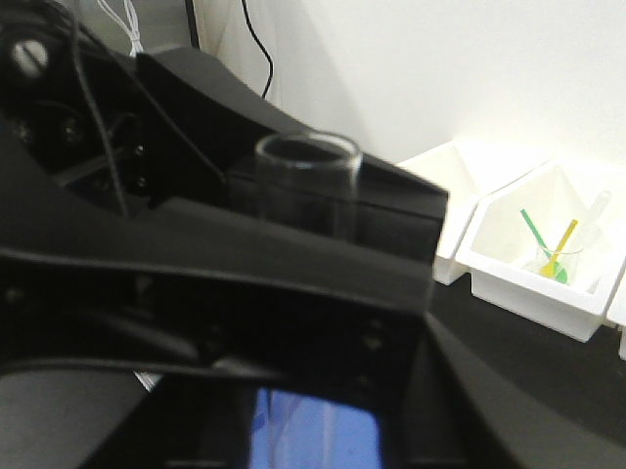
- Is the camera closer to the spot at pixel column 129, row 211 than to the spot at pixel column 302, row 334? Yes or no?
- no
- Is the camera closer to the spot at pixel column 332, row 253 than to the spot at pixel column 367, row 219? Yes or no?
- yes
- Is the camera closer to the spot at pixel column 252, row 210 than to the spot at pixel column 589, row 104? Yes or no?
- yes
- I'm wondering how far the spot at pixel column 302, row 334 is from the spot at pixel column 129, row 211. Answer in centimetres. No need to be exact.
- 10 cm
